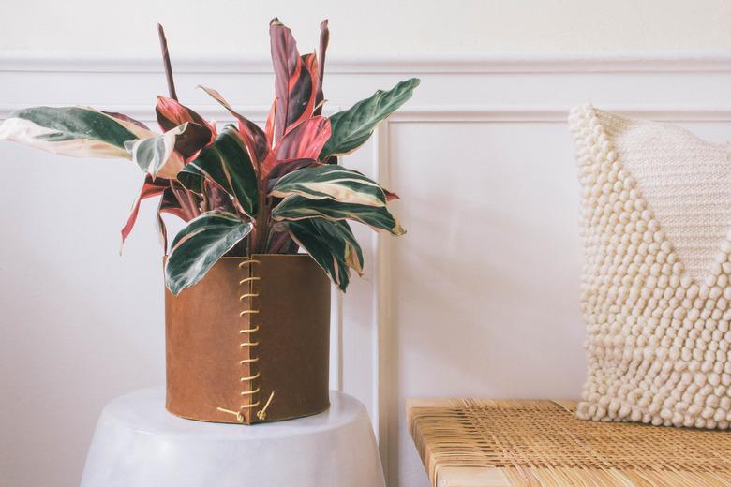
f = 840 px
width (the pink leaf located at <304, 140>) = 0.04 m
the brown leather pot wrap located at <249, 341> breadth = 0.18 m
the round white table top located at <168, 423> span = 0.25 m
